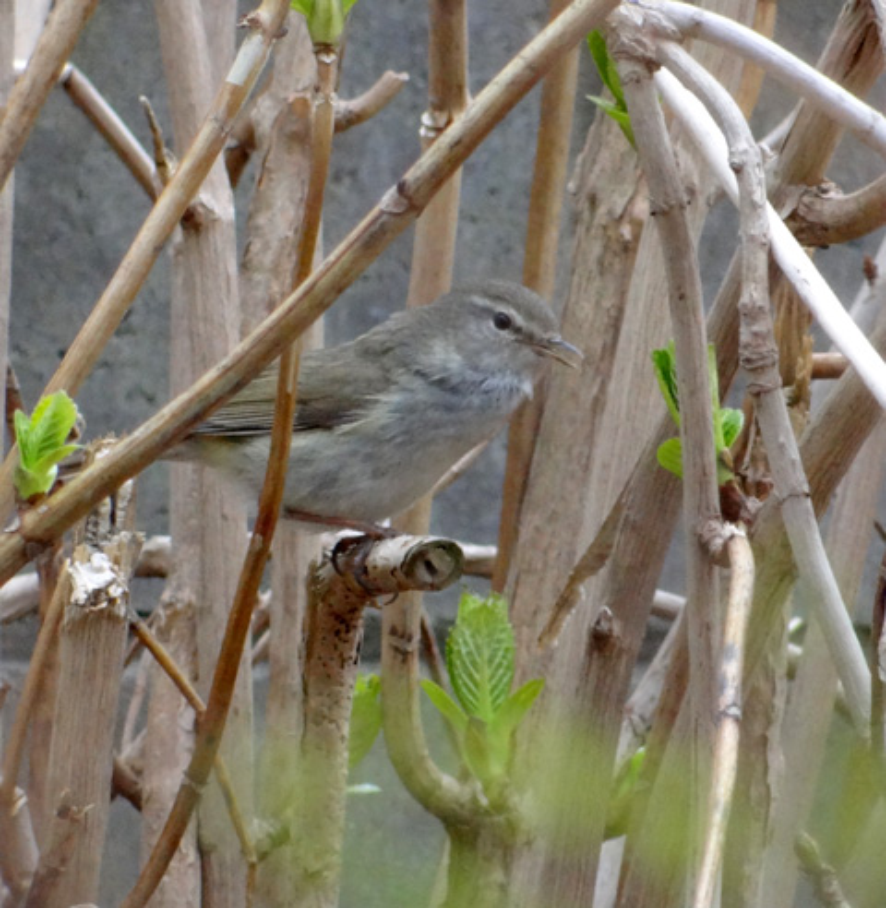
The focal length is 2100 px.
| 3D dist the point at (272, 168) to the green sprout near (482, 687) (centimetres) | 20.9 |
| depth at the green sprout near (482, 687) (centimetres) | 47.3 |
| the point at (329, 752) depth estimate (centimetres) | 47.5 |
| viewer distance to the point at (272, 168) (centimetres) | 61.9 |
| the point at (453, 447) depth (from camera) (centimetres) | 63.5 |
